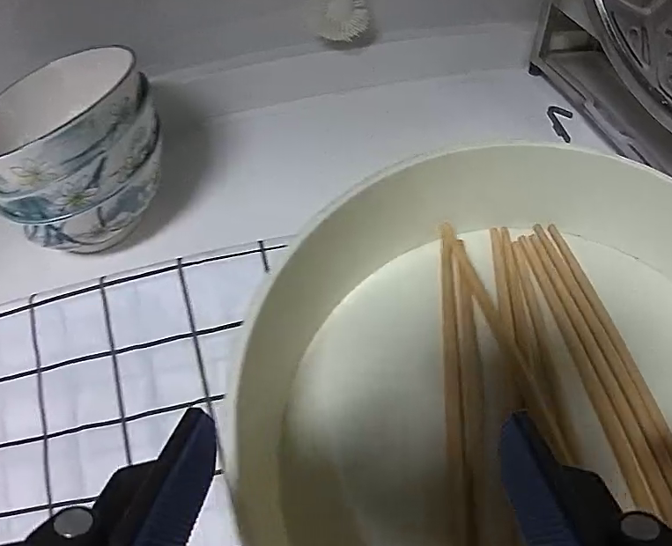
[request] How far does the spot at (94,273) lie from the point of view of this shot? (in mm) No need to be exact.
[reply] 311 mm
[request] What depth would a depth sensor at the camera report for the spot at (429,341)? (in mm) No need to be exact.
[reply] 256 mm
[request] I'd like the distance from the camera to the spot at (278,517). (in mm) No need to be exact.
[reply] 200 mm
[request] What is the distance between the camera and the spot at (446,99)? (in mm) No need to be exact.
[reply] 420 mm
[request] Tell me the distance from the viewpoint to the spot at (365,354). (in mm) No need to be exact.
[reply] 251 mm
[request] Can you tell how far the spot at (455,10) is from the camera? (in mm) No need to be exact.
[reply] 401 mm
